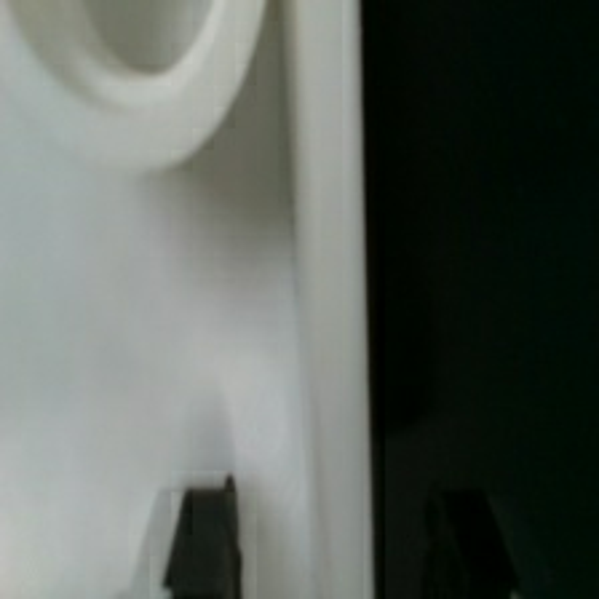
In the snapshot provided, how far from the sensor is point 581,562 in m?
0.11

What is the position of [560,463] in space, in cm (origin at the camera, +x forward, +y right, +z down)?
(10.5, 6.3, 2.4)

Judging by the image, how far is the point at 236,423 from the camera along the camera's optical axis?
0.283 feet

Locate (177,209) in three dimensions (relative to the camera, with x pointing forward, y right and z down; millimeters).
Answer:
(78, -23, -9)

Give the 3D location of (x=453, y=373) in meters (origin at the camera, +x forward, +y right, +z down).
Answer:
(0.095, 0.034, 0.010)

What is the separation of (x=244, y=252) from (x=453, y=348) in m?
0.05

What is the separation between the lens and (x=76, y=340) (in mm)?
78

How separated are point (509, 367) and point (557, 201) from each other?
0.02 meters

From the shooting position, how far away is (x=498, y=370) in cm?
9.7

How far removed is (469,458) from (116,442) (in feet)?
0.26

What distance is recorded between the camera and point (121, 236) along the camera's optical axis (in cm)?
7.7

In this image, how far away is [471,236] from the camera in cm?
9.0

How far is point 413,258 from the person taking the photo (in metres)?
0.09

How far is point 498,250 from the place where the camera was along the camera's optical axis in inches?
3.60

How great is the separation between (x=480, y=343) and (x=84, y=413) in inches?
3.26

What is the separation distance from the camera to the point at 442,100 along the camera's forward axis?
0.08m

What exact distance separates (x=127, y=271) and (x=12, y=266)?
0.063 feet

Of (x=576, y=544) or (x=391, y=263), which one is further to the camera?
(x=576, y=544)

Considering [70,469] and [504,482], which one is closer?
[70,469]

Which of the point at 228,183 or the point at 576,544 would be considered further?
the point at 576,544

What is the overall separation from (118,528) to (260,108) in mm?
55
